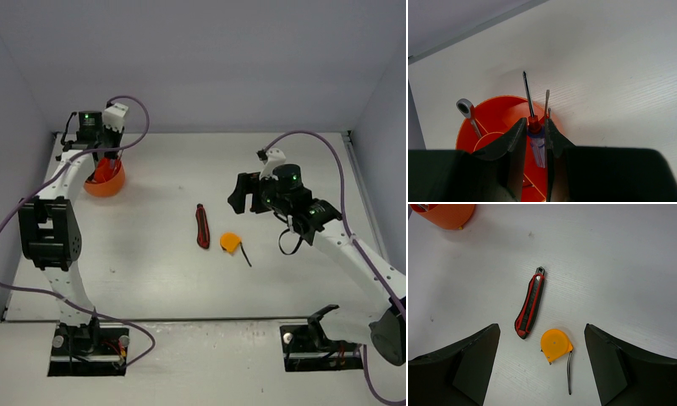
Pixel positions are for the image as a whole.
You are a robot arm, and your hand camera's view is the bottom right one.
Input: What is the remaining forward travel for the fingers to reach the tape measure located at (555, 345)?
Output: 6.9 cm.
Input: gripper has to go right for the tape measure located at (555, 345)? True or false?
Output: True.
